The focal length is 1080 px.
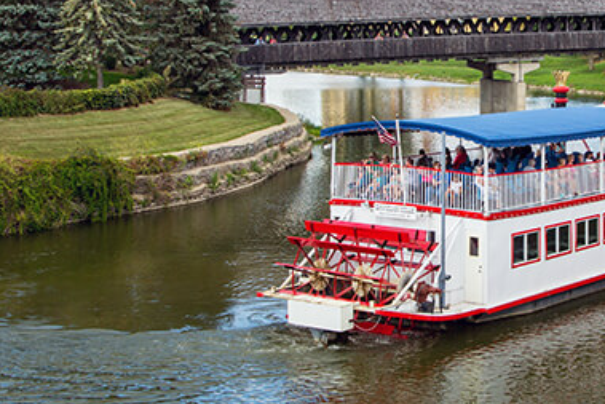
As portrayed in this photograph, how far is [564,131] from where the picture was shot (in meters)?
26.9

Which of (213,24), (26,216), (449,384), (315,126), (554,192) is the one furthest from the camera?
(315,126)

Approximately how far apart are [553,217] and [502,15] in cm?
3423

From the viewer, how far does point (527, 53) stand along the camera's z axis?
59138 mm

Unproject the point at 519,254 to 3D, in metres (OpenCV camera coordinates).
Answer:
(5.16, 1.27, 25.47)

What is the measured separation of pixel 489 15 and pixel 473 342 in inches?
1451

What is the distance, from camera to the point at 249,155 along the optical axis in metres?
48.2

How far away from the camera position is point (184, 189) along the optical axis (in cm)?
4300

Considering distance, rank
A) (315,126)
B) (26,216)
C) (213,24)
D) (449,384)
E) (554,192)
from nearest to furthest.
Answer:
(449,384), (554,192), (26,216), (213,24), (315,126)

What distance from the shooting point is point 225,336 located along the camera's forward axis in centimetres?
2490

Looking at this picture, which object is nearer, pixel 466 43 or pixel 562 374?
pixel 562 374

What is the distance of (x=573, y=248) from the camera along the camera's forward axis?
2687cm

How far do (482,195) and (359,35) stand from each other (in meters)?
34.8

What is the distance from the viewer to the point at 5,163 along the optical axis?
1500 inches

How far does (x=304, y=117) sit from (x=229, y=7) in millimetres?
20574

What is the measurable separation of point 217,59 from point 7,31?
31.7 feet

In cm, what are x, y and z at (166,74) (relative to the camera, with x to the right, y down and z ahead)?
(-647, -614, 5237)

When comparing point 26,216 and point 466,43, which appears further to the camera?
point 466,43

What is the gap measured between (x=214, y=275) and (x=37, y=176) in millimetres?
10424

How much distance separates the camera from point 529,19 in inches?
2378

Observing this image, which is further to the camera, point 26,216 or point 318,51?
point 318,51

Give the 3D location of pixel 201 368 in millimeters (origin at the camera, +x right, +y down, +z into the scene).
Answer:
(-2041, 3404, 23004)

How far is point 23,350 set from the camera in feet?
80.2
